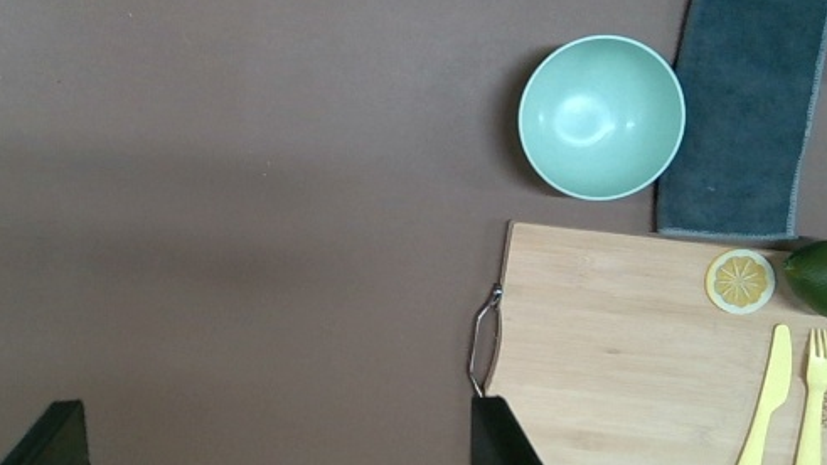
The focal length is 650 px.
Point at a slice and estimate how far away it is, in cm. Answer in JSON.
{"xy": [741, 282], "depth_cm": 57.0}
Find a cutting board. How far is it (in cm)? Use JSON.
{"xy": [629, 379], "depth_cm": 58.4}
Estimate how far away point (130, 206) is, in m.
0.603
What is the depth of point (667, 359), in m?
0.581
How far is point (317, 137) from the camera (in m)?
0.588
